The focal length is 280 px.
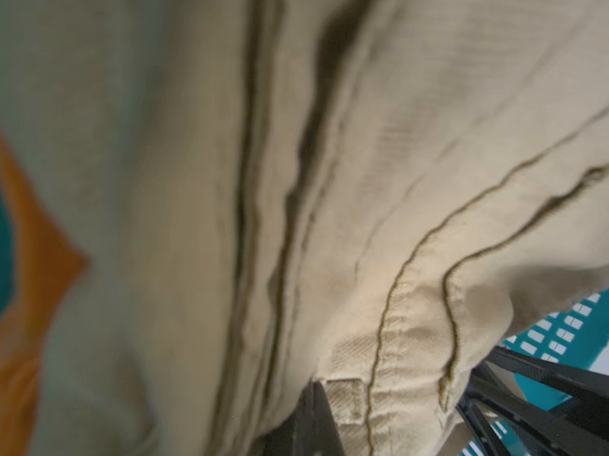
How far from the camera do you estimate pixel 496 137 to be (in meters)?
0.061

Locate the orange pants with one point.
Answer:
(26, 274)

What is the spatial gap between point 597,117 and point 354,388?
109 mm

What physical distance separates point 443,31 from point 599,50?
3.5cm

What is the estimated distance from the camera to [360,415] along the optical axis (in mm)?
109

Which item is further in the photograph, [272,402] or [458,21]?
[272,402]

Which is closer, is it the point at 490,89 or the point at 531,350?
the point at 490,89

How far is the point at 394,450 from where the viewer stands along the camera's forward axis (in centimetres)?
11.6

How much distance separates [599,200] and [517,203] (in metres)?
0.025

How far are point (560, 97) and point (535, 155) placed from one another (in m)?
0.014

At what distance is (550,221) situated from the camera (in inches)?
3.49

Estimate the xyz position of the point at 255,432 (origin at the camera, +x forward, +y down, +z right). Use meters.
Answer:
(0.074, 0.050, -0.013)

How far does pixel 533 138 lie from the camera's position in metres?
0.064

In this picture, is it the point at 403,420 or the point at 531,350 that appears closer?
the point at 403,420

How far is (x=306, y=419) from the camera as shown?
0.236 feet

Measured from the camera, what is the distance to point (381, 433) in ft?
0.367

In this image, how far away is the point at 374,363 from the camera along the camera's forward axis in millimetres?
117

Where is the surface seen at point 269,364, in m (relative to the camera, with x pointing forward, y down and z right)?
(0.077, 0.035, -0.010)
